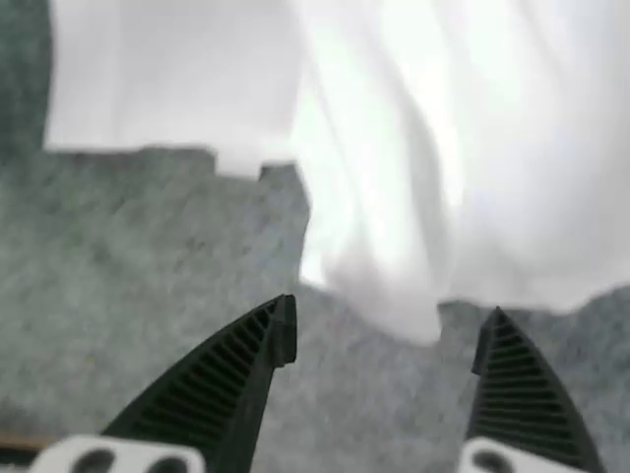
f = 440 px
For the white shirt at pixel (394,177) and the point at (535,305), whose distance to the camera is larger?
The point at (535,305)
